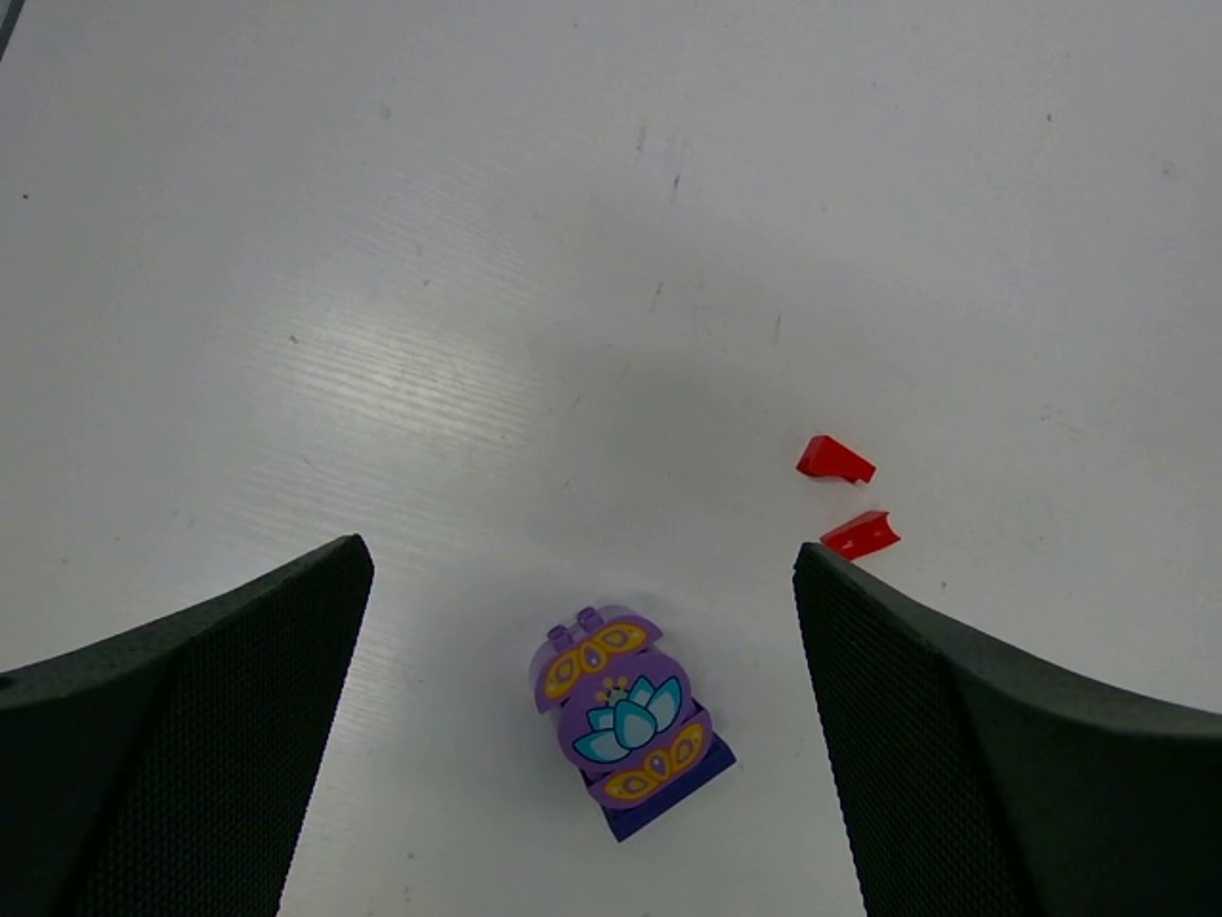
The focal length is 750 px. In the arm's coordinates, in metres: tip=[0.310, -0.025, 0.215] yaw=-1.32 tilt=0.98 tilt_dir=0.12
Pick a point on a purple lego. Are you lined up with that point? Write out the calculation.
Purple lego: pixel (642, 744)
Spot straight below the gripper: (515, 538)
Gap right in the picture: about 0.056 m
Gap up in the picture: about -0.089 m
Picture right, in the arm's axes = (cos(yaw), sin(yaw)) = (cos(-1.32), sin(-1.32)) = (0.248, -0.969)
Picture up, in the arm's axes = (-sin(yaw), cos(yaw)) = (0.969, 0.248)
Move = gap right * picture right + gap up * picture up = 0.056 * (0.248, -0.969) + (-0.089) * (0.969, 0.248) = (-0.072, -0.076) m
Target = tip + move = (0.310, -0.025) + (-0.072, -0.076) = (0.238, -0.101) m
Distance to move = sqrt((-0.072)^2 + (-0.076)^2) = 0.105 m
Lined up (within 0.02 m)? 0.105 >= 0.02, so no
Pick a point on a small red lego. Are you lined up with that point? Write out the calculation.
Small red lego: pixel (825, 459)
Spot straight below the gripper: (515, 538)
Gap right in the picture: about 0.150 m
Gap up in the picture: about 0.040 m
Picture right, in the arm's axes = (cos(yaw), sin(yaw)) = (cos(-1.32), sin(-1.32)) = (0.248, -0.969)
Picture up, in the arm's axes = (-sin(yaw), cos(yaw)) = (0.969, 0.248)
Move = gap right * picture right + gap up * picture up = 0.150 * (0.248, -0.969) + 0.040 * (0.969, 0.248) = (0.076, -0.135) m
Target = tip + move = (0.310, -0.025) + (0.076, -0.135) = (0.386, -0.160) m
Distance to move = sqrt(0.076^2 + (-0.135)^2) = 0.155 m
Lined up (within 0.02 m)? 0.155 >= 0.02, so no
